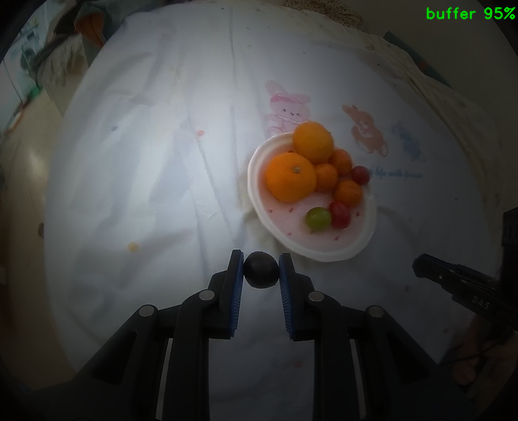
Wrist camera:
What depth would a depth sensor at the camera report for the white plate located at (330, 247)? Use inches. ~9.5 inches.
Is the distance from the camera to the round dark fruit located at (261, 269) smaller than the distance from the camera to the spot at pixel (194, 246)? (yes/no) Yes.
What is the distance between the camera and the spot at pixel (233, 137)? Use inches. ~10.4 inches.
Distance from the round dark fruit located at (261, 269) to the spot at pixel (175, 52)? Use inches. ~17.3 inches.
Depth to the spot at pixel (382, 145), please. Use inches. ~13.8 inches.
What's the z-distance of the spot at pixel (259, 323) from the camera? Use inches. ~7.3 inches.
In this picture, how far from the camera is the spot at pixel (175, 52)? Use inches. ~11.5 inches.
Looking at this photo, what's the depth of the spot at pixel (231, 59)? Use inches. ~12.6 inches.
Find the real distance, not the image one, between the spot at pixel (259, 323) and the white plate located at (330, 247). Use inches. ~5.1 inches.
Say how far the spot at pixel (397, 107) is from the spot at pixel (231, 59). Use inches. ~19.6 inches.
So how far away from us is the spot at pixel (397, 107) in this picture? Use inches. ~17.7 inches.
